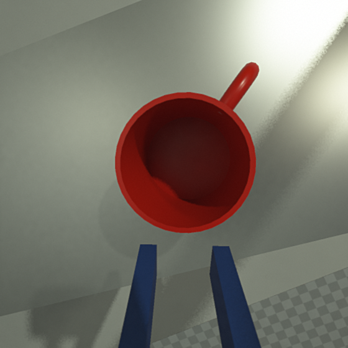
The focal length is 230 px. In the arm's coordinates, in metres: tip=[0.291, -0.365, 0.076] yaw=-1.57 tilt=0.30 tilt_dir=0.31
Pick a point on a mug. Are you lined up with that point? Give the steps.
Mug: at (188, 158)
Going straight down, the gripper lands at: (189, 212)
Error right in the image ~ -0.002 m
Error up in the image ~ 0.048 m
Image right, in the arm's axes = (cos(yaw), sin(yaw)) = (cos(-1.57), sin(-1.57)) = (0.001, -1.000)
Image up, in the arm's axes = (-sin(yaw), cos(yaw)) = (1.000, 0.001)
Move = error right * image right + error up * image up = -0.002 * (0.001, -1.000) + 0.048 * (1.000, 0.001) = (0.048, 0.002) m
New position = tip + move = (0.291, -0.365) + (0.048, 0.002) = (0.339, -0.363) m
Length of the move = sqrt(0.048**2 + 0.002**2) = 0.048 m
Lined up (within 0.02 m)? 0.048 >= 0.02, so no
